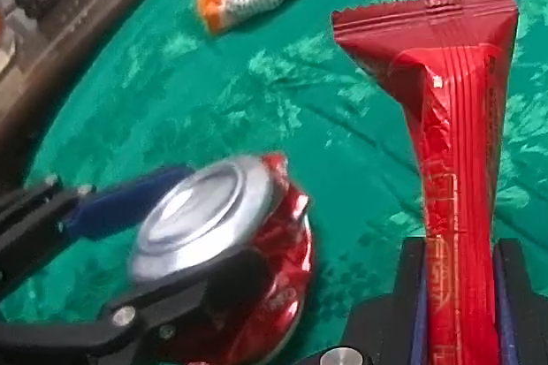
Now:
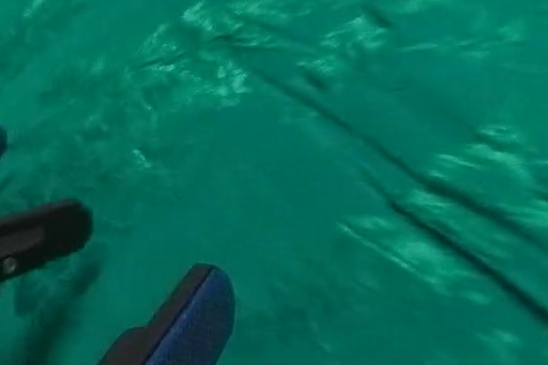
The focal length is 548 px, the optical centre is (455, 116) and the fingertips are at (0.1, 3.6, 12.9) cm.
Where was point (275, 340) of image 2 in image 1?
[321, 320]
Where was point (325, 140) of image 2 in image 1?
[358, 157]
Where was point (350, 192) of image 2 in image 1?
[376, 200]
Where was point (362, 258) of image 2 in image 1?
[381, 251]
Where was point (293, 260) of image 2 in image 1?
[333, 258]
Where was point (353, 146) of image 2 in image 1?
[378, 159]
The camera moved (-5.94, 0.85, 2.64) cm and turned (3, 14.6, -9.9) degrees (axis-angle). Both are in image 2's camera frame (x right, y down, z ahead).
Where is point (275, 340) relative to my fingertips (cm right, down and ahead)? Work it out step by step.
In image 1: (321, 320)
Lens distortion: large, but it mostly cancels out here
Without the rotation = (321, 320) rotated by (-3, -14.6, 9.9) degrees = (113, 336)
Parallax in x = 113 − 275 = -162 px
Pixels from centre = 113 − 455 = -342 px
Depth = (focal length × move right − pixels from centre × move ahead) / parallax = (548 × (-5.94) − (-342) × 2.64) / (-162) = (-3255.12 − (-902.88)) / (-162) = -2352.24 / (-162) = 14.5 cm
Right of the camera ≈ -5.3 cm
Down from the camera ≈ 6.6 cm
From the fingertips = (right, down, depth) − fingertips = (-5.3, 6.6, 14.5) − (0.1, 3.6, 12.9) = (-5.4, 3.0, 1.6) cm
Between the fingers? no
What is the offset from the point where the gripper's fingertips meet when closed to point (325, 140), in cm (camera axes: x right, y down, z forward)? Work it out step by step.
In image 1: (358, 157)
Lens distortion: small
Without the rotation = (358, 157) rotated by (-3, -14.6, 9.9) degrees = (194, 159)
Parallax in x = 194 − 325 = -131 px
Pixels from centre = 194 − 455 = -261 px
Depth = (focal length × move right − pixels from centre × move ahead) / parallax = (548 × (-5.94) − (-261) × 2.64) / (-131) = (-3255.12 − (-689.04)) / (-131) = -2566.08 / (-131) = 19.6 cm
Right of the camera = (x − centre x) × depth / focal length = (325 − 455) × 19.6 / 548 = -4.6 cm
Down from the camera = (y − centre y) × depth / focal length = (140 − 116) × 19.6 / 548 = 0.9 cm
From the fingertips = (right, down, depth) − fingertips = (-4.6, 0.9, 19.6) − (0.1, 3.6, 12.9) = (-4.7, -2.7, 6.7) cm
Between the fingers? no
